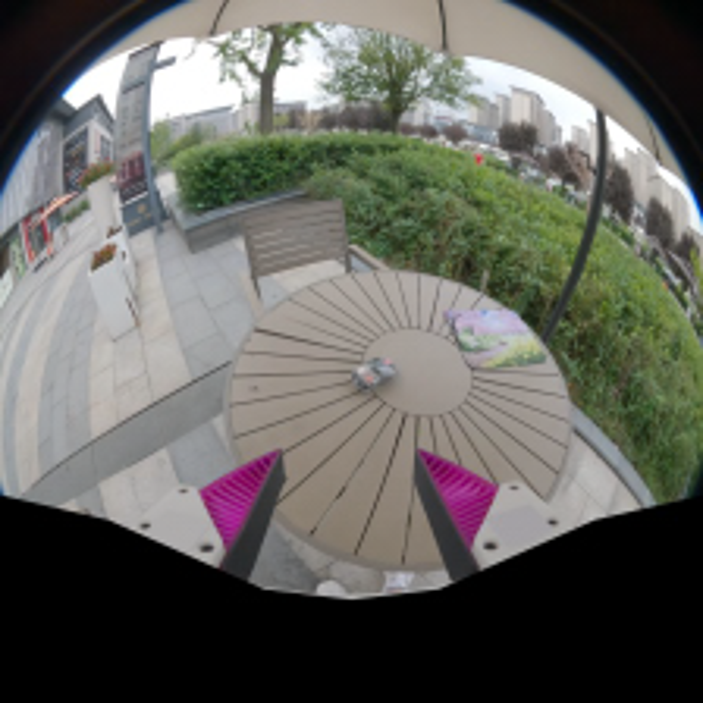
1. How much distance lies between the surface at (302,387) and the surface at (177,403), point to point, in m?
Approximately 1.285 m.
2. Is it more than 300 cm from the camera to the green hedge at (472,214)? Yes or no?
No.
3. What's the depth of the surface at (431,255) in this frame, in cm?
Approximately 212.6 cm.
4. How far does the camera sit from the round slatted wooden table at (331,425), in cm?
Approximately 50.0 cm.
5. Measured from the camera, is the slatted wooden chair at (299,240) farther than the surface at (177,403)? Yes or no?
No.
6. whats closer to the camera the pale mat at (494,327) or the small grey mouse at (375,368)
The small grey mouse.
